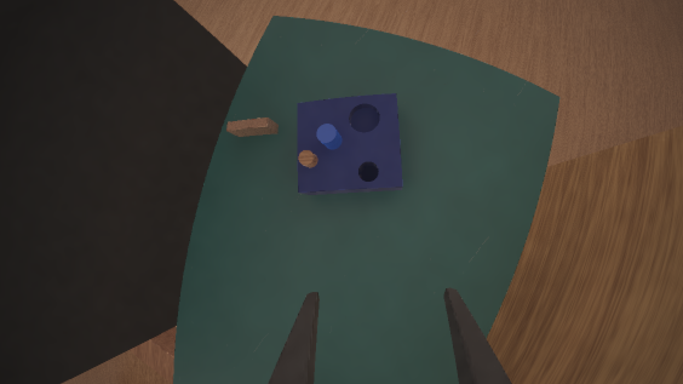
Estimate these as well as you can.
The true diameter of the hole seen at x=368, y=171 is 27 mm.
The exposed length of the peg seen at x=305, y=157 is 22 mm.
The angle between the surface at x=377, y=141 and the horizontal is 0°.
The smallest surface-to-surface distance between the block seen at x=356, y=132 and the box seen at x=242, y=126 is 52 mm.
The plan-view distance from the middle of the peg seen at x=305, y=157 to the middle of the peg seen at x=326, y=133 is 41 mm.
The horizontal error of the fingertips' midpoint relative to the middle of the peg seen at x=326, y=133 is 160 mm.
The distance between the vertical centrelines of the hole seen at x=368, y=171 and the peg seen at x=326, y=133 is 65 mm.
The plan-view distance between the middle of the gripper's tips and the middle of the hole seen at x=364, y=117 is 175 mm.
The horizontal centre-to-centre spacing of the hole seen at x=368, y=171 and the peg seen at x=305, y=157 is 81 mm.
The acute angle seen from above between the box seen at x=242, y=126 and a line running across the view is 1°.
